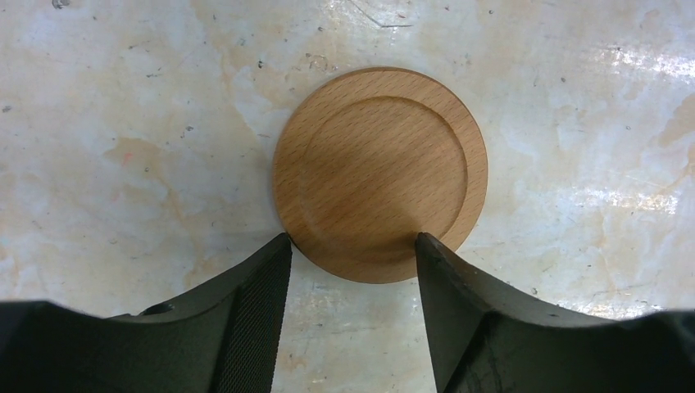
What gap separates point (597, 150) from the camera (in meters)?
0.159

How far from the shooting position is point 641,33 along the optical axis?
0.148 meters

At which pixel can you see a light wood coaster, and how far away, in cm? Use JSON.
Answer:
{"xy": [379, 172], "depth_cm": 14.6}

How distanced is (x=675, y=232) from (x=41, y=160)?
0.285m

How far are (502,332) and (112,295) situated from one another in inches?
6.28

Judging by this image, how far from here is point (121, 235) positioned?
0.146 m

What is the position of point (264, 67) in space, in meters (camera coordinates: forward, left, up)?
(0.136, 0.034, 0.050)

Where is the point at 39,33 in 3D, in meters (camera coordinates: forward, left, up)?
(0.126, 0.113, 0.059)

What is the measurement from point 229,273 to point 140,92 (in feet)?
0.276

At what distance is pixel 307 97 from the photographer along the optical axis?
0.460ft

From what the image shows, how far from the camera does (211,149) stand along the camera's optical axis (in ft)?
0.464

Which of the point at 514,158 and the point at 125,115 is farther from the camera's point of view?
the point at 514,158

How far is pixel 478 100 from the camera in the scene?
148 mm

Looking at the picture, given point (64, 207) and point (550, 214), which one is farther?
point (550, 214)

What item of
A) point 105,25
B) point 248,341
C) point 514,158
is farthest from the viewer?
point 514,158

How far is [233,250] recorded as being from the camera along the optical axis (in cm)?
15.2

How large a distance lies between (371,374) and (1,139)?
18.4 cm

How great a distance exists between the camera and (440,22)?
0.139 m
